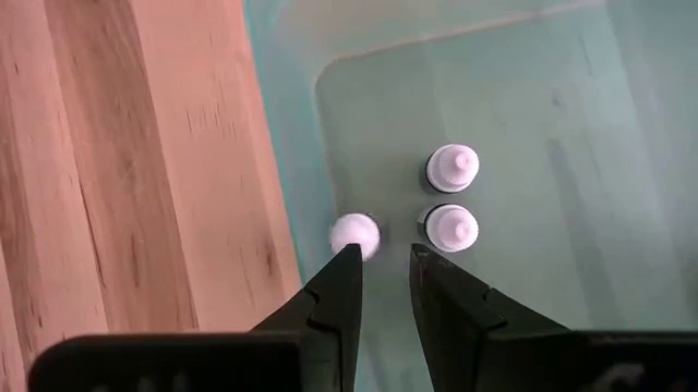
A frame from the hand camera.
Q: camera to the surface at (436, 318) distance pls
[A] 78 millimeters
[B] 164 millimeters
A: [A] 78 millimeters
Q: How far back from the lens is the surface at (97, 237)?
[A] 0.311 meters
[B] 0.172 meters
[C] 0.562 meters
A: [B] 0.172 meters
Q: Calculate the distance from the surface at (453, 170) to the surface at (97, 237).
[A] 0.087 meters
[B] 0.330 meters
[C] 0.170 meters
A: [C] 0.170 meters
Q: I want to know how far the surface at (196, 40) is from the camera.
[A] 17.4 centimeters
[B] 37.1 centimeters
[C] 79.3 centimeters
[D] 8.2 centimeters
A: [A] 17.4 centimeters
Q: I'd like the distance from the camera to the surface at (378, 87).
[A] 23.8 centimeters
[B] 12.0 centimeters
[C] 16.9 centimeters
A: [C] 16.9 centimeters
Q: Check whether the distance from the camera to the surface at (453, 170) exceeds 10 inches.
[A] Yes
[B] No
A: [B] No
